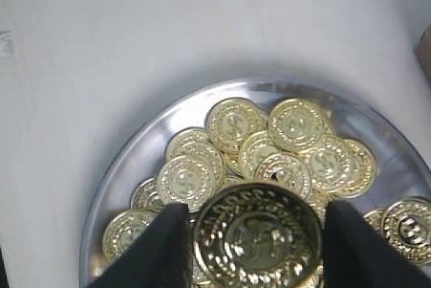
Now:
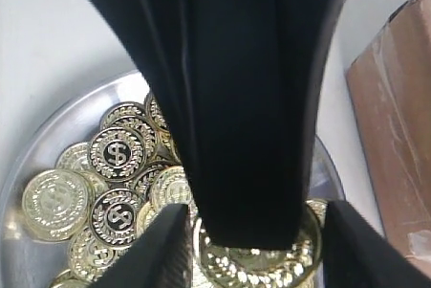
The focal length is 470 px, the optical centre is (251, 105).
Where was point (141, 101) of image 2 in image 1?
[202, 125]
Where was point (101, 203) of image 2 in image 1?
hidden
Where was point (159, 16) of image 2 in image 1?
moved
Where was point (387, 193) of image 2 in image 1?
out of view
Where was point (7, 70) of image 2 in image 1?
[69, 118]
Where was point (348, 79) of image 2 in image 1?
[419, 57]
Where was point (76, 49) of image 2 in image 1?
[130, 84]
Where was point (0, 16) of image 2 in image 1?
[54, 67]
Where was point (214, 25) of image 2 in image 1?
moved
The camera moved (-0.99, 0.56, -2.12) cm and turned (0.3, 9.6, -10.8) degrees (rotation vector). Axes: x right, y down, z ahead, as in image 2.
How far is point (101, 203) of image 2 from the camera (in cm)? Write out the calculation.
Same point in image 1: hidden, so can't triangulate
Depth by eye ~ 26.9 cm
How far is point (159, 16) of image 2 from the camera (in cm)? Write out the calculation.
Same point in image 1: it moved, so can't triangulate
Depth by eye ~ 7.6 cm
